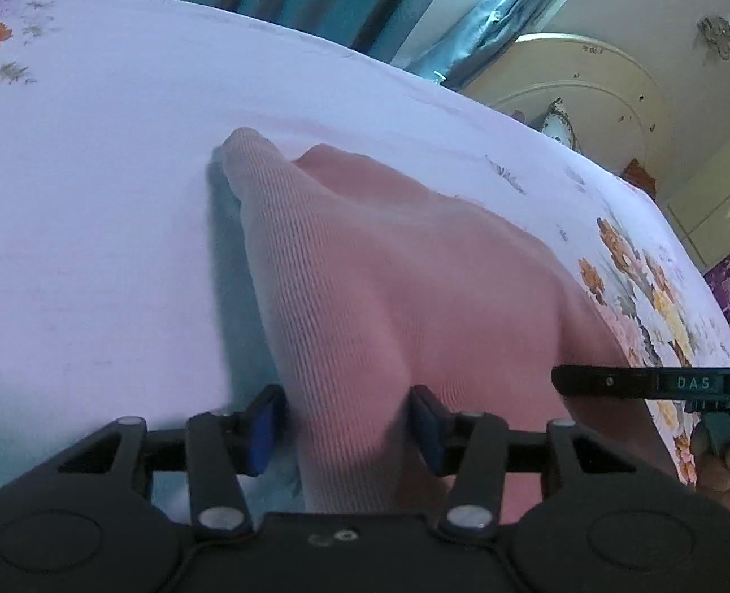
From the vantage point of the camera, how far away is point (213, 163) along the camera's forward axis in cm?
21.0

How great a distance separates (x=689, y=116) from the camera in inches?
64.89

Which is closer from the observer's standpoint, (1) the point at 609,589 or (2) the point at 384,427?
(1) the point at 609,589

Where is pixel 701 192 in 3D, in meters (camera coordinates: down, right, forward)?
(-0.690, 2.303, 2.101)

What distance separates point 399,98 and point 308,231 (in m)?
0.326

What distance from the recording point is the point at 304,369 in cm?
13.0

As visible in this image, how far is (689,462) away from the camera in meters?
0.323

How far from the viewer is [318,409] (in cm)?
12.6

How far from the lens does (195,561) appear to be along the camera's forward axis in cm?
4.9

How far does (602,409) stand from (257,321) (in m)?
0.197

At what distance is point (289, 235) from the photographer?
15.1cm

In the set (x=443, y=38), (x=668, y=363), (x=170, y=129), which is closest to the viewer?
(x=170, y=129)

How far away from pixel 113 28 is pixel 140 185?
0.206 metres

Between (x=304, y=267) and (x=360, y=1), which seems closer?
(x=304, y=267)

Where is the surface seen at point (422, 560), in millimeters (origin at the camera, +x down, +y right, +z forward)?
(38, 9, 52)

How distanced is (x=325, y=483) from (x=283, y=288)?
66 millimetres

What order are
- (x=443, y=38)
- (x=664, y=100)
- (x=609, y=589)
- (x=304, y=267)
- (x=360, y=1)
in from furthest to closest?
(x=664, y=100), (x=443, y=38), (x=360, y=1), (x=304, y=267), (x=609, y=589)

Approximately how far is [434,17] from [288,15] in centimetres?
49.5

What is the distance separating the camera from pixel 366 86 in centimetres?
39.1

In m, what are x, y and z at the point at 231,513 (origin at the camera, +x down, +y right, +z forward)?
(0.036, -0.022, 0.060)

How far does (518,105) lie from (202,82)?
156.7 centimetres

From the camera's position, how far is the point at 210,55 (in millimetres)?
287

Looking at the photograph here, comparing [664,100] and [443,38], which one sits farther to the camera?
[664,100]
